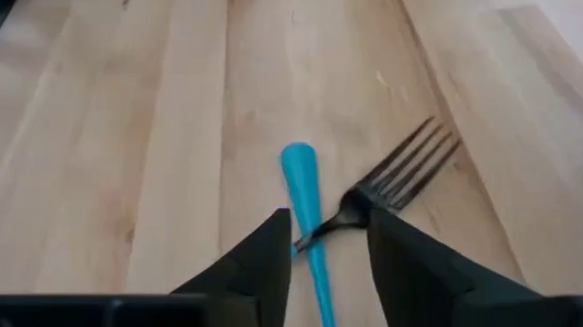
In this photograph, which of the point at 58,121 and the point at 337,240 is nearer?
the point at 337,240

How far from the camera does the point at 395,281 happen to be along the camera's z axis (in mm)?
85

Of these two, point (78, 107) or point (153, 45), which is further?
point (153, 45)

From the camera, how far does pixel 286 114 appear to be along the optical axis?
0.221 metres

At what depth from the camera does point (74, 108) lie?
0.244 metres

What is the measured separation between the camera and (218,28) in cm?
27.6

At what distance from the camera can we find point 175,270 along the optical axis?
174 millimetres

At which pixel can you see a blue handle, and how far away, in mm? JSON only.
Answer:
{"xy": [305, 197], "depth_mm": 186}

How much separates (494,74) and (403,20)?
7.8 cm

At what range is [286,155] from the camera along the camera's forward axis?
0.201 m

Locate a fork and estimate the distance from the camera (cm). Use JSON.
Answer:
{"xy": [401, 169], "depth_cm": 19.2}

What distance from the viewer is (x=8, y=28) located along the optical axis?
0.307 meters

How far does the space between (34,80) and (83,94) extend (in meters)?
0.049

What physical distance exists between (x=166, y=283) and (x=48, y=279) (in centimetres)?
6.1

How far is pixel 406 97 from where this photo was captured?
21.9cm

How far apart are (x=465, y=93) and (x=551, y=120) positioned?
0.162 ft

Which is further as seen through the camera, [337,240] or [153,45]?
[153,45]

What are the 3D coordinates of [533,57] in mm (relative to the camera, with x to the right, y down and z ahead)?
(159, -70, 226)

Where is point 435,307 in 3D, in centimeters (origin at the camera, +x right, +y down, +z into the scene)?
(2.7, 2.8, 6.7)
